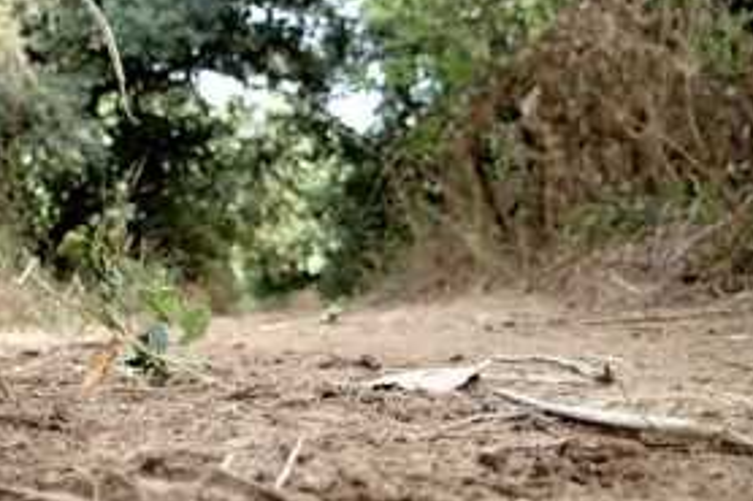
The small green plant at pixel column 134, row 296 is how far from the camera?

The small green plant at pixel column 134, row 296 sits about 608 millimetres away.

